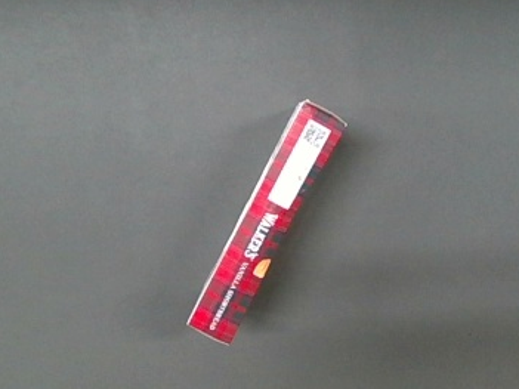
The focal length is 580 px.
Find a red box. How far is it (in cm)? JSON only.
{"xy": [266, 225], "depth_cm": 47.7}
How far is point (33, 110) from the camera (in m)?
0.53
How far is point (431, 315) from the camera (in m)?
0.57
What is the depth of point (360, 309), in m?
0.57
